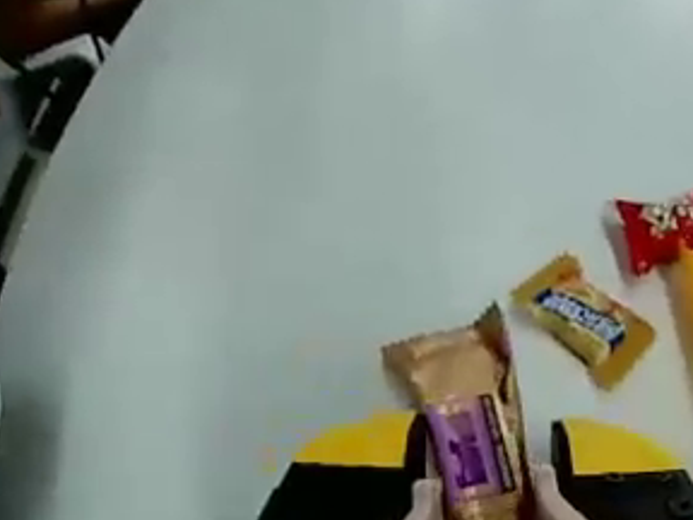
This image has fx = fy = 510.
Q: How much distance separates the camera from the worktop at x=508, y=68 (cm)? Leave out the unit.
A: 22
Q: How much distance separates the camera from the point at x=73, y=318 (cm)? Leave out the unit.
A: 19
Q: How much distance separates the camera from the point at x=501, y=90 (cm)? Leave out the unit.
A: 21
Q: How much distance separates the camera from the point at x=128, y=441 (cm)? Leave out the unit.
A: 16
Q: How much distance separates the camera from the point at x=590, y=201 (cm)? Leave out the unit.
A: 17
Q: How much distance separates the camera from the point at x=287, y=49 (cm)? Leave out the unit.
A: 26
